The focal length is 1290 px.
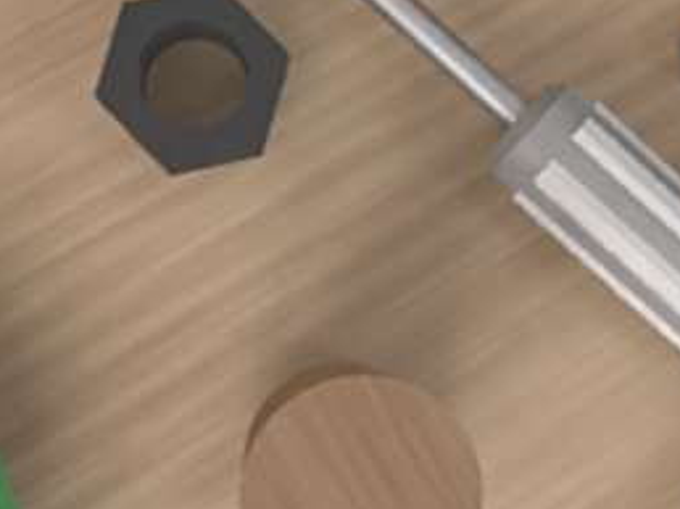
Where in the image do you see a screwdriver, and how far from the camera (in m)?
(567,162), 0.249 m

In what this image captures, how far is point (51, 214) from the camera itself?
26.7 cm

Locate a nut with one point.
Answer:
[167,30]

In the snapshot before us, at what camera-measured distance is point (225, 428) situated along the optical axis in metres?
0.27

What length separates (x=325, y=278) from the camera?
269 mm

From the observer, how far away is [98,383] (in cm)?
26.6

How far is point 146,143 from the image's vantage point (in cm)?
25.1

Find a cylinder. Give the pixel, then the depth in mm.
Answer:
(357, 491), 210 mm

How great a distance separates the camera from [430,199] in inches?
10.68
